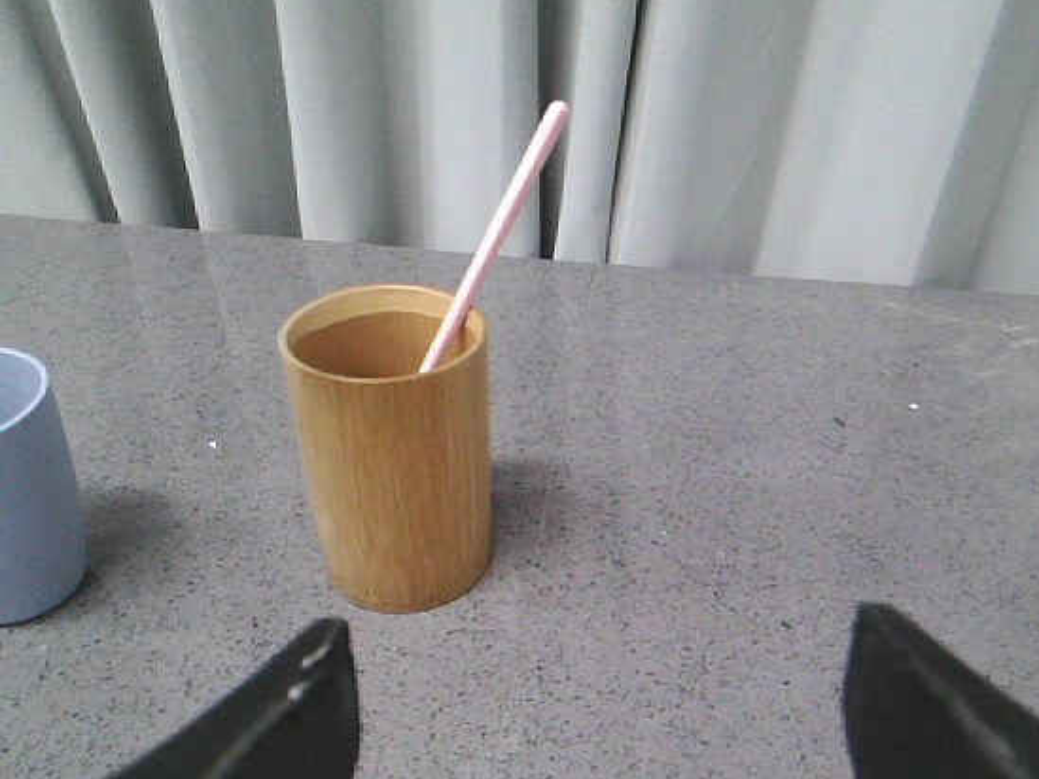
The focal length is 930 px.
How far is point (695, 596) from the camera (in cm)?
44.6
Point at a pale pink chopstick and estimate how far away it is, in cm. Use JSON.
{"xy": [553, 121], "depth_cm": 37.7}
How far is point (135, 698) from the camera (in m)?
0.39
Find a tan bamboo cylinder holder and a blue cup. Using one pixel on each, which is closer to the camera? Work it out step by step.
Tan bamboo cylinder holder: at (392, 439), depth ≈ 36.4 cm
Blue cup: at (44, 560), depth ≈ 40.2 cm
Depths: 36.4 < 40.2
Closer: tan bamboo cylinder holder
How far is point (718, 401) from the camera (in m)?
0.58
